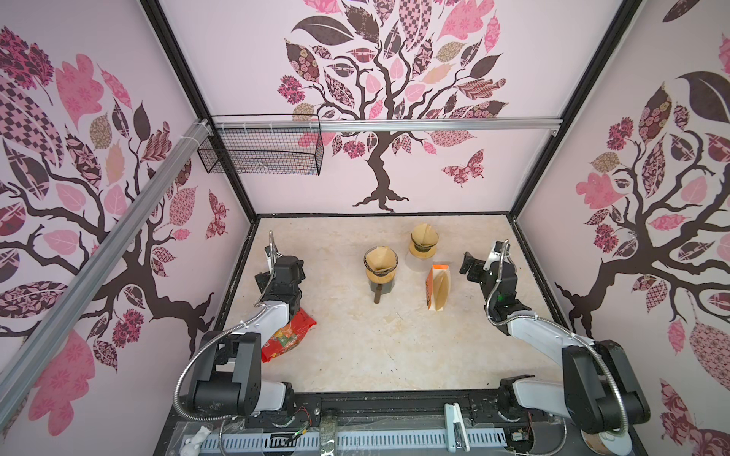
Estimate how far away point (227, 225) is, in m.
1.06
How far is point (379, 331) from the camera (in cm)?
90.0
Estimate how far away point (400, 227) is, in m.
1.17
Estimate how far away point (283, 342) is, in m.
0.85
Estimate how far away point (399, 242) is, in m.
1.15
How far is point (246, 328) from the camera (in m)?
0.50
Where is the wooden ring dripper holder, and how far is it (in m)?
(381, 280), 0.895 m
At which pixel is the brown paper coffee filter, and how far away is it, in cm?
(380, 257), 90.7 cm
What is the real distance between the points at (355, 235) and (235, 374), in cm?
78.2
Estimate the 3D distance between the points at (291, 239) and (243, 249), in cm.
21.6
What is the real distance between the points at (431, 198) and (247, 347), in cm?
98.0
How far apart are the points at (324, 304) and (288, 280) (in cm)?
29.4
